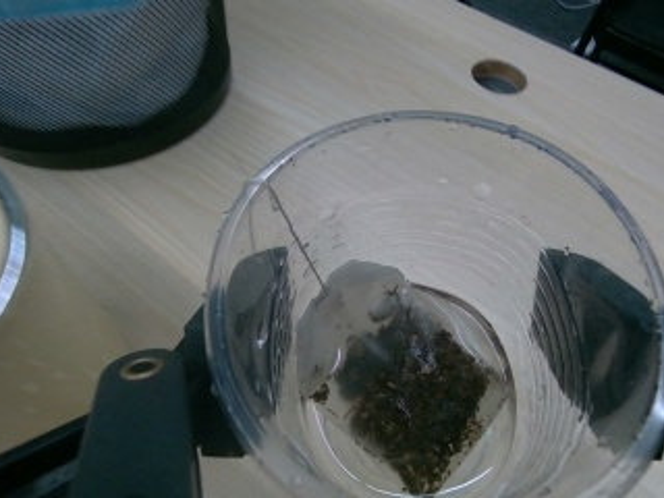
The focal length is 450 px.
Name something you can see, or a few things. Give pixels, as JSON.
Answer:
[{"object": "used tea bag", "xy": [405, 395]}, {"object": "clear plastic cup", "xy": [443, 312]}]

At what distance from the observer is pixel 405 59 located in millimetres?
393

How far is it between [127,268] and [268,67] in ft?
0.674

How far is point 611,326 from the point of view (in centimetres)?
8.5

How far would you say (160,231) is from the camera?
28.4 centimetres

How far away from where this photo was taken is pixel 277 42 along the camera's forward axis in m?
0.399

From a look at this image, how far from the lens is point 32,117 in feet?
0.959

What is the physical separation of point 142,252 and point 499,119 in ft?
0.918

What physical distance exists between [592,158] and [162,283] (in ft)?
1.045

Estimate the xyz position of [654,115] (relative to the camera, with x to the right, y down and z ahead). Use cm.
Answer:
(28.1, -11.7, 36.7)

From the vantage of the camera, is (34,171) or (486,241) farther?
(34,171)

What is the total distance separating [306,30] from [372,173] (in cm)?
33.6

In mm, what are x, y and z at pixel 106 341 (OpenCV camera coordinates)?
(-92, 38, 194)

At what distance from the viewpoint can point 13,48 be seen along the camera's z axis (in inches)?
9.52

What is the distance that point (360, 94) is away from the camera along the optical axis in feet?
1.191

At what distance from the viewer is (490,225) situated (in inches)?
5.25

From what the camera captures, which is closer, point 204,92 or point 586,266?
point 586,266

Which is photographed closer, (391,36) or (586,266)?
(586,266)
